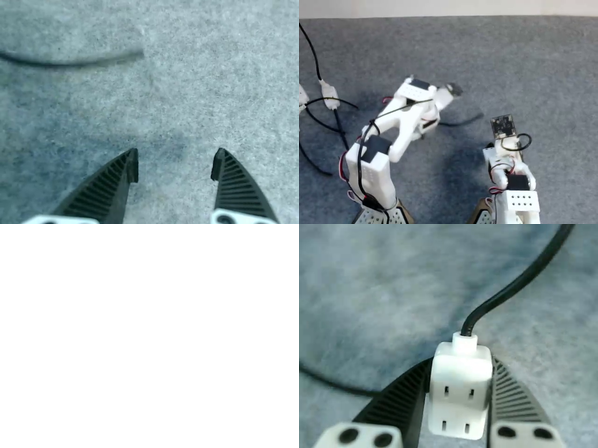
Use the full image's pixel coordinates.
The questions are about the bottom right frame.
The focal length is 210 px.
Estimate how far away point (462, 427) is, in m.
0.12
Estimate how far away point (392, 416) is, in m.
0.09
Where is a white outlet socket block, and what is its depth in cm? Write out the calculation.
Location: (460, 388)
Edges: (453, 437), (467, 336)
Apparent size = √((467 − 453)² + (437 − 336)²) = 102 px
Physical size ≈ 6.0 cm
Distance from the camera = focal length × physical size / apparent size = 210 × 6.0 / 102 = 12.4 cm
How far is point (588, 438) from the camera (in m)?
0.17
